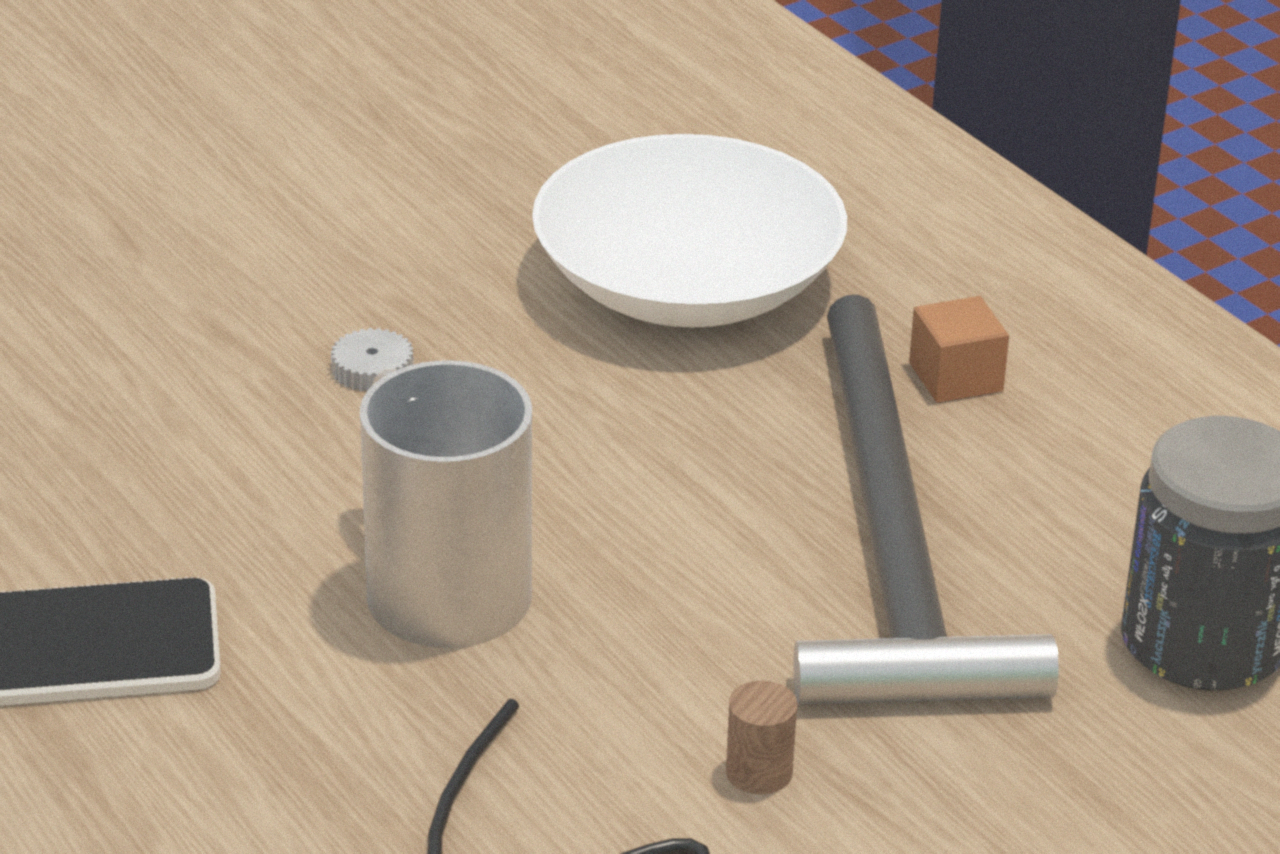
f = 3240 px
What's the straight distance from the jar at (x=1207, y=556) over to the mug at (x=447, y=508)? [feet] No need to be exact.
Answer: 1 foot
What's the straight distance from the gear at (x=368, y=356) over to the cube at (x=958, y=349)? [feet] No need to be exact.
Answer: 1 foot
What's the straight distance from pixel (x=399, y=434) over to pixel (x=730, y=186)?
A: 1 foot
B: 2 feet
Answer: A: 1 foot
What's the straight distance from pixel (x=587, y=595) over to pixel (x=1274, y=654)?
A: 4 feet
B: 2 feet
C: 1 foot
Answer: C: 1 foot
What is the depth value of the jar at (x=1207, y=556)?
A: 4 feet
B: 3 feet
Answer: A: 4 feet
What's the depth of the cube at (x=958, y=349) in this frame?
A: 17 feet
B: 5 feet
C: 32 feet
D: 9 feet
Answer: B: 5 feet
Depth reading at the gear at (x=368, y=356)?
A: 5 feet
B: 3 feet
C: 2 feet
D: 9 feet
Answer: A: 5 feet
